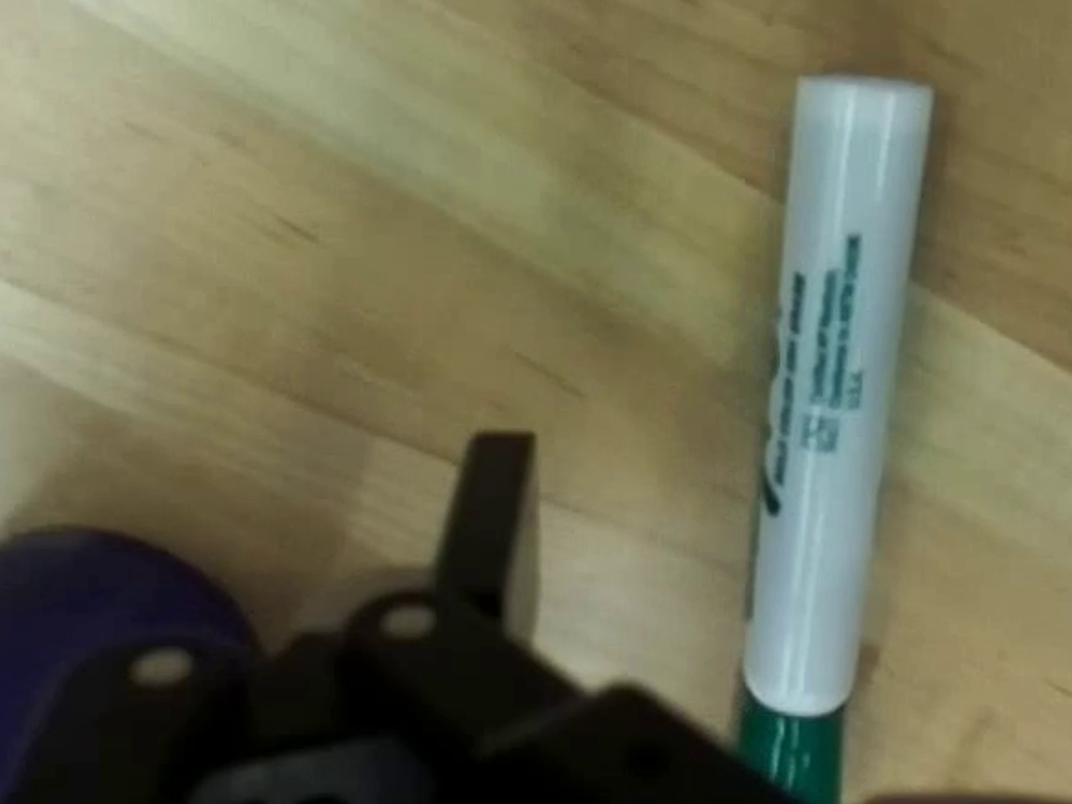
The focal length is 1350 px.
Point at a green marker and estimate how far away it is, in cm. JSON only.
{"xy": [834, 395], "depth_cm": 18.8}
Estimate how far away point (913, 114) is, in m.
0.180
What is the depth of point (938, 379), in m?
0.205
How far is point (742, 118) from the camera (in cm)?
19.7
